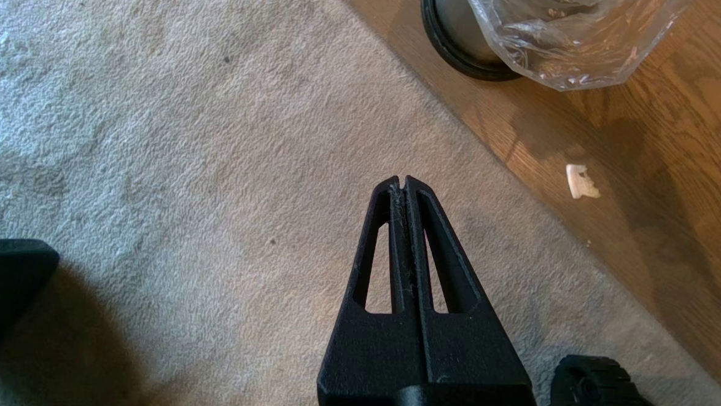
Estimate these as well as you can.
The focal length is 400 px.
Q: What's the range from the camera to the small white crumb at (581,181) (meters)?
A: Around 0.613 m.
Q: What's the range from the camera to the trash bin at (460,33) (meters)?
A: Around 0.547 m.
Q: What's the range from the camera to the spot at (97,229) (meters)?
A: Around 0.617 m.
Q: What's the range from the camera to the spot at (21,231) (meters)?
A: Around 0.618 m.
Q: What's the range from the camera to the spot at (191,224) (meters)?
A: Around 0.615 m.
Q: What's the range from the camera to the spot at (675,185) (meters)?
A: Around 0.612 m.
